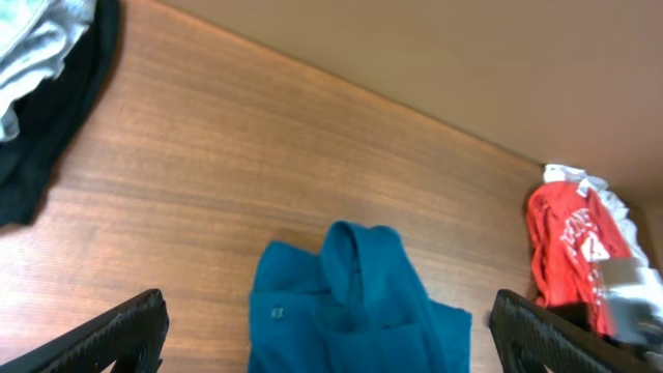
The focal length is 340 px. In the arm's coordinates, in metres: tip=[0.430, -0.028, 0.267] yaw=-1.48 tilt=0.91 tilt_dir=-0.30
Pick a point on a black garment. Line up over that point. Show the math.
Black garment: at (54, 109)
Going straight down, the gripper lands at: (204, 310)
Error right in the picture ≈ -0.155 m
Error up in the picture ≈ 0.168 m
Picture right, in the arm's axes = (cos(yaw), sin(yaw)) = (cos(-1.48), sin(-1.48)) = (0.091, -0.996)
Picture up, in the arm's axes = (-sin(yaw), cos(yaw)) = (0.996, 0.091)
Move = error right × picture right + error up × picture up = -0.155 × (0.091, -0.996) + 0.168 × (0.996, 0.091) = (0.153, 0.170) m
Goal = tip + move = (0.430, -0.028) + (0.153, 0.170) = (0.583, 0.142) m
Length of the move = √(0.153² + 0.170²) = 0.229 m
Lined up to begin with (within 0.02 m)? 0.229 ≥ 0.02, so no
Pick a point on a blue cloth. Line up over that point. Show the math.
Blue cloth: at (346, 316)
Going straight down, the gripper lands at: (204, 310)
Error right in the picture ≈ 0.139 m
Error up in the picture ≈ -0.005 m
Picture right, in the arm's axes = (cos(yaw), sin(yaw)) = (cos(-1.48), sin(-1.48)) = (0.091, -0.996)
Picture up, in the arm's axes = (-sin(yaw), cos(yaw)) = (0.996, 0.091)
Move = error right × picture right + error up × picture up = 0.139 × (0.091, -0.996) + (-0.005) × (0.996, 0.091) = (0.008, -0.139) m
Goal = tip + move = (0.430, -0.028) + (0.008, -0.139) = (0.438, -0.167) m
Length of the move = √(0.008² + (-0.139)²) = 0.139 m
Lined up to begin with (within 0.02 m)? 0.139 ≥ 0.02, so no
